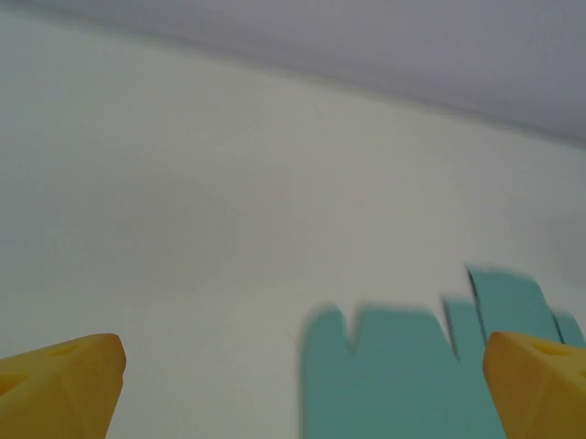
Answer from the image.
> Is the spot at column 256, row 238 farther from the camera than the spot at column 567, row 405? (Y/N)
Y.
> How much distance separates the camera from the spot at column 182, row 75, in mm? Digits only.
355
> Tell me the distance from the camera to the spot at column 246, row 237. Measure in mm. Digits only.
294
> does the spot at column 229, row 275 sit closer to the lens than the spot at column 324, row 229 does
(Y/N)
Y.
> So how far away from us is the spot at column 157, row 69 in this picture, in mm? Digits only.
349
